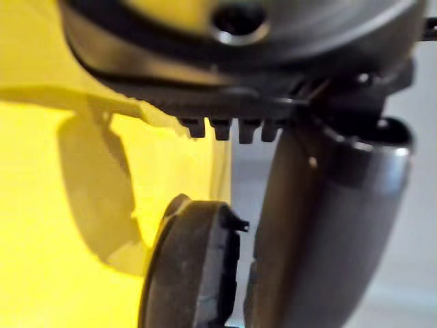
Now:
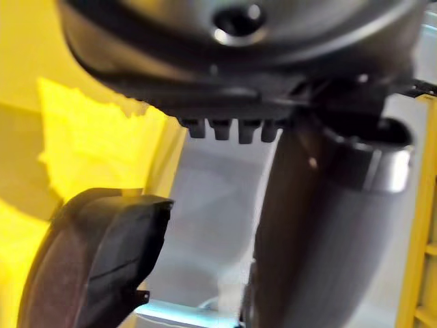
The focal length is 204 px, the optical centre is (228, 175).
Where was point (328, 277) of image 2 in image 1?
on the gripper
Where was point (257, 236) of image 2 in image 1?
on the gripper
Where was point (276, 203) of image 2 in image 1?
on the gripper
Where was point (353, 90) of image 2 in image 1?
on the gripper
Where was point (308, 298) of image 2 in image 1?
on the gripper
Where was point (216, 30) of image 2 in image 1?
moved
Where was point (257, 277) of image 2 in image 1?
on the gripper
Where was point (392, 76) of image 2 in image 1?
on the gripper
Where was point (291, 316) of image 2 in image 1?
on the gripper
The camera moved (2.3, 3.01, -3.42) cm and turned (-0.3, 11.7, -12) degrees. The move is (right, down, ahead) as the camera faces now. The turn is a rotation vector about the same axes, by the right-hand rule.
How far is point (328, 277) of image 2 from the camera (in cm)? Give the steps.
Match in image 1: it moves with the camera, so can't triangulate
Estimated depth ≈ 5.3 cm
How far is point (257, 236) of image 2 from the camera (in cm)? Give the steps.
Match in image 1: it moves with the camera, so can't triangulate
Estimated depth ≈ 7.3 cm
